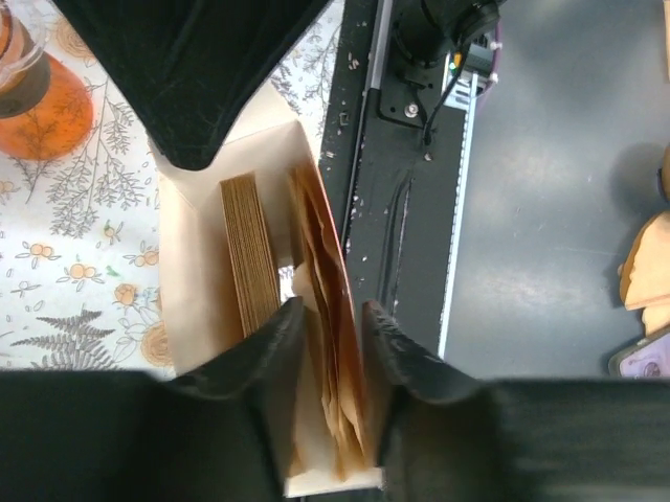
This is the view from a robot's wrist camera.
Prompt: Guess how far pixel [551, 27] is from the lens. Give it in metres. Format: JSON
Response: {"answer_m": 0.517}

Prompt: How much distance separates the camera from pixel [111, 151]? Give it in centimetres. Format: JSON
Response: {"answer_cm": 36.9}

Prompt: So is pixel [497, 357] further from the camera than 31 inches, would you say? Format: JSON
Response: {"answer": false}

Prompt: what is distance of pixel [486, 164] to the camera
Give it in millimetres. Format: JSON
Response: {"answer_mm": 477}

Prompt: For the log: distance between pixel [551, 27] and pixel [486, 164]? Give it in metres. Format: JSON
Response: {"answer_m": 0.215}

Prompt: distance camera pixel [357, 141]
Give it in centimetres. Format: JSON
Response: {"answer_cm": 44.1}

